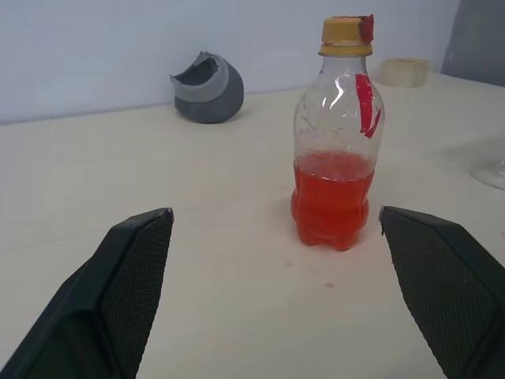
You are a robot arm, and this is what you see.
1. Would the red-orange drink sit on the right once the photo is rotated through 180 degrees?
no
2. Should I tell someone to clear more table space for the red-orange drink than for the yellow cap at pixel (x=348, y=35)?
yes
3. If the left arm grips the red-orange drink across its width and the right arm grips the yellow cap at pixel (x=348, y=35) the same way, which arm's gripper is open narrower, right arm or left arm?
right arm
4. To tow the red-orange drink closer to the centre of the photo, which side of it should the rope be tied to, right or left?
left
